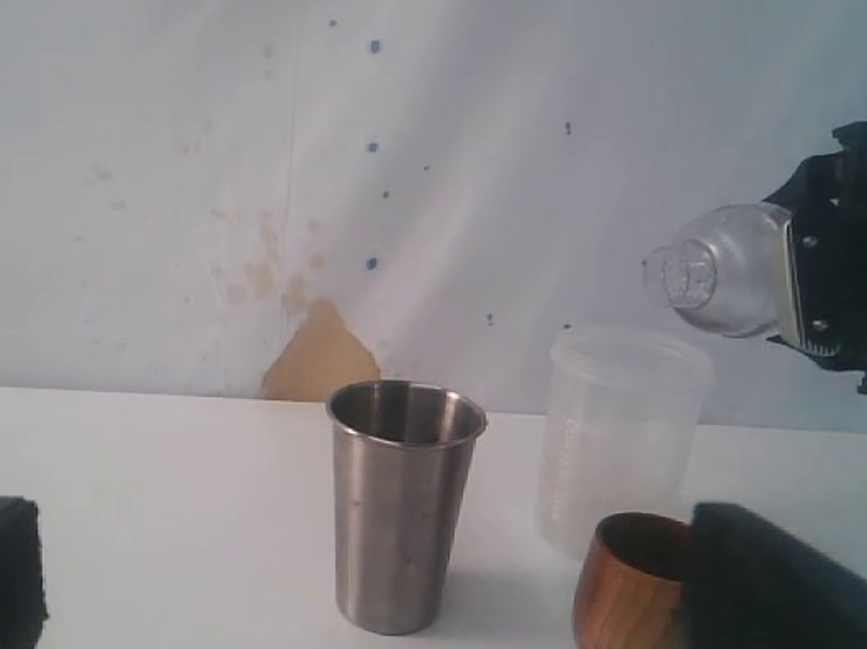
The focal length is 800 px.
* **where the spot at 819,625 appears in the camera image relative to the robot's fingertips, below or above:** below
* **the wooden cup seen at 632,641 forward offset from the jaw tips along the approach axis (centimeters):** 21.4
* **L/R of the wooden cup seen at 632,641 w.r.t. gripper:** right
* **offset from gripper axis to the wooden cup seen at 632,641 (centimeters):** right by 13.4, down by 20.7
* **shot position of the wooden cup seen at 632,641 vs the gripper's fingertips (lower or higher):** lower
